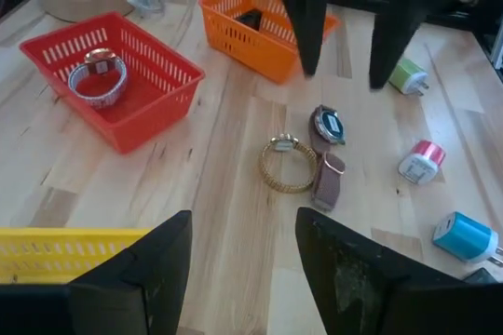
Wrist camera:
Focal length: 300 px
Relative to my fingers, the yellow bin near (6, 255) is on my left.
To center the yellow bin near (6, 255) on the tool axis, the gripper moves 15 centimeters left and 7 centimeters down.
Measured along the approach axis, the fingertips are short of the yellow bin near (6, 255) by 7 centimeters.
